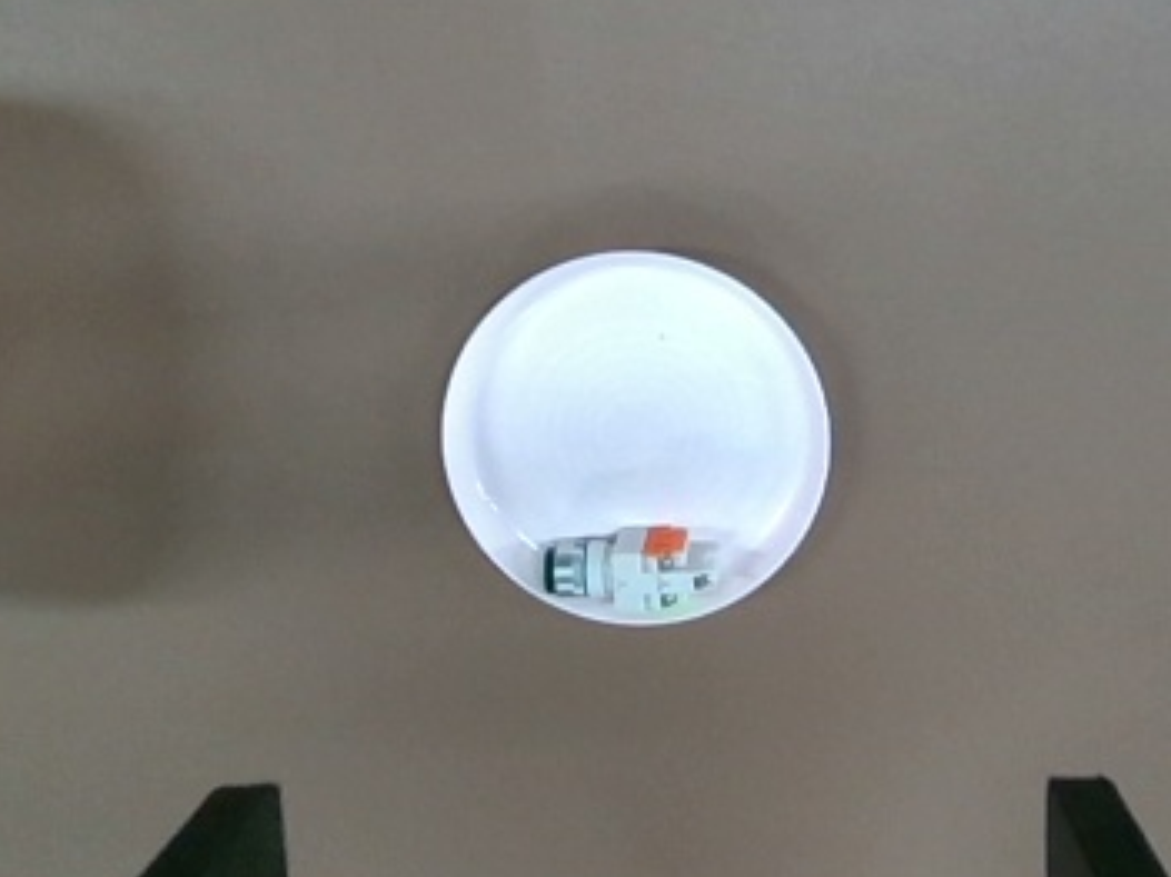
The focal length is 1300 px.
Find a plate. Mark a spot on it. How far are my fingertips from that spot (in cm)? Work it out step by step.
Where the fingertips would meet: pixel (666, 802), depth ≈ 16.4 cm
Plate: pixel (628, 391), depth ≈ 62.3 cm
Ahead = object depth - fingertip depth = 62.3 - 16.4 = 45.9 cm
Right of the fingertips ≈ -4.8 cm
Down from the fingertips ≈ -3.1 cm
Straight-line distance = sqrt(ahead^2 + right^2 + down^2) = sqrt(45.9^2 + (-4.8)^2 + (-3.1)^2) = 46.3 cm
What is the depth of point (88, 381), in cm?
63.5
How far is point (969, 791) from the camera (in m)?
0.66
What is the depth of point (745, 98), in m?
0.60
